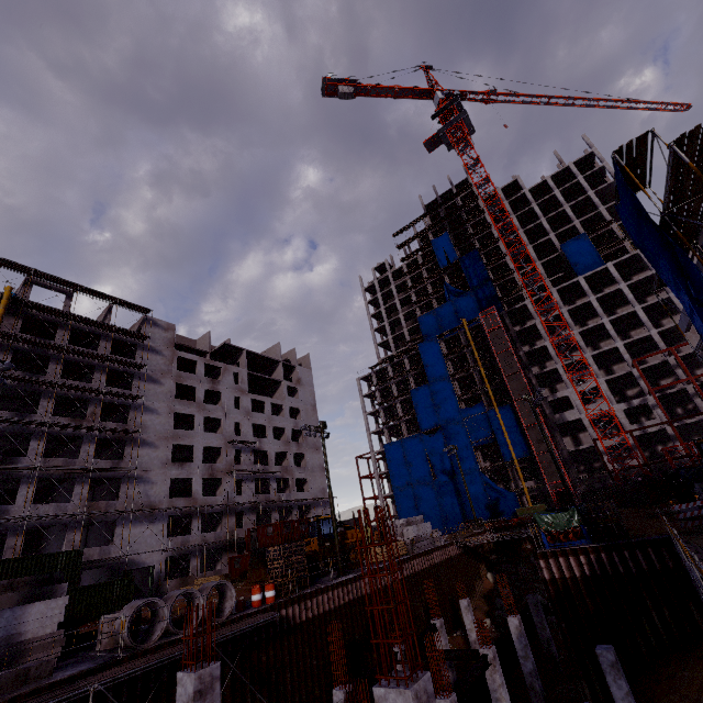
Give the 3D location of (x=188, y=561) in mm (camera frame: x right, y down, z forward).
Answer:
(-21260, 27416, 45812)

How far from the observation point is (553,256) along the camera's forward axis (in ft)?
205

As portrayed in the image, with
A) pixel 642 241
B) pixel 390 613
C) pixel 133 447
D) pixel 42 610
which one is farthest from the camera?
pixel 133 447

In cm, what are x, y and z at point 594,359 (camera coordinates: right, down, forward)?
(3721, 126, 5375)

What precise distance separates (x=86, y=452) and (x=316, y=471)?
3398cm

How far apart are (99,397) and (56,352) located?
20.1ft

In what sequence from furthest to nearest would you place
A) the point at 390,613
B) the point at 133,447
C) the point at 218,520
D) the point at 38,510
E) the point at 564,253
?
the point at 564,253, the point at 218,520, the point at 133,447, the point at 38,510, the point at 390,613

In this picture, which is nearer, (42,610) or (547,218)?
(42,610)

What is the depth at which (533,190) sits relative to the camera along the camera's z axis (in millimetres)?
69125

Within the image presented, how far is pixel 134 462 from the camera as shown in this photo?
38250 mm

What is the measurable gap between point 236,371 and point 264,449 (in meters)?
12.7

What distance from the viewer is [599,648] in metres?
14.5

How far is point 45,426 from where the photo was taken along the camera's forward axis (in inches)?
1312

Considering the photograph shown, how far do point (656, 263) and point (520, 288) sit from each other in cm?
4974

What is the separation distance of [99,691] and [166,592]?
92.1ft

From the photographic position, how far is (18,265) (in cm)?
3588

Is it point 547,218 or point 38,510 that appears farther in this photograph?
point 547,218

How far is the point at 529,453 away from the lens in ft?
167

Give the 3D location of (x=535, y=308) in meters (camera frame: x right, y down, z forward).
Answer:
(24.57, -5.79, 46.94)

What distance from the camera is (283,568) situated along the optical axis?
2131 centimetres

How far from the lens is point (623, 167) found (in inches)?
672

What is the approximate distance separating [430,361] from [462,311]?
12350 millimetres

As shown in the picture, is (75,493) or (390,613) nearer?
(390,613)
